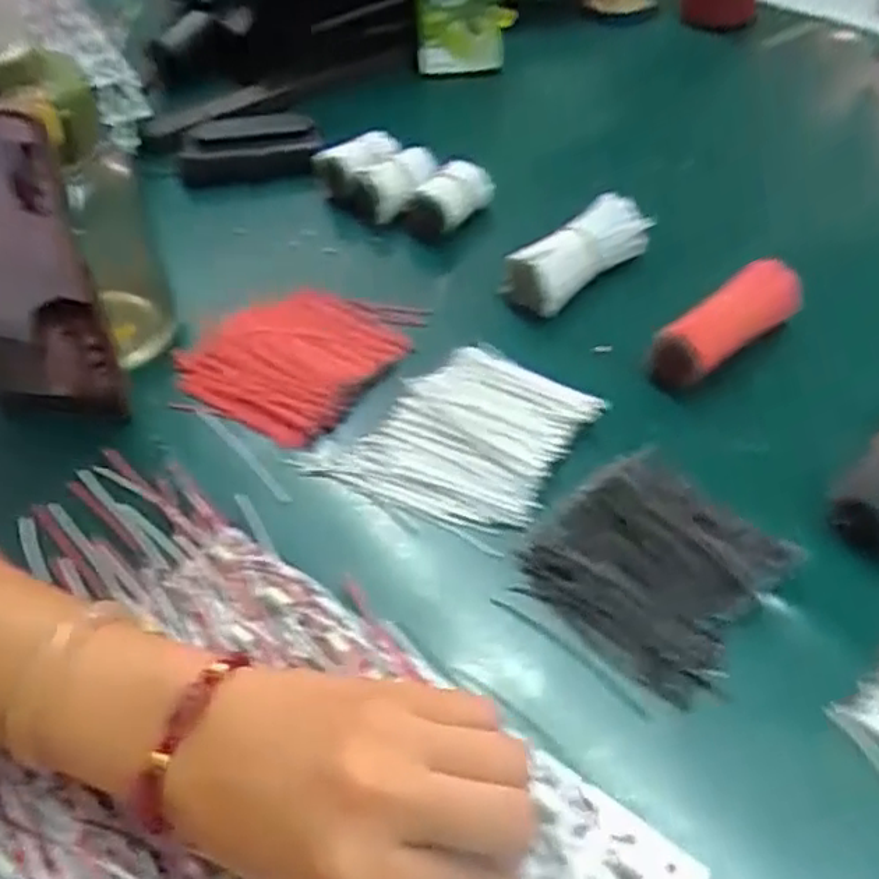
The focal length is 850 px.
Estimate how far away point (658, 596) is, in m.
0.363
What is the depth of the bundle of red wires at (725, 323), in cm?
45.7
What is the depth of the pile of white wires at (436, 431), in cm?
43.1
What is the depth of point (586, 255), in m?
0.487
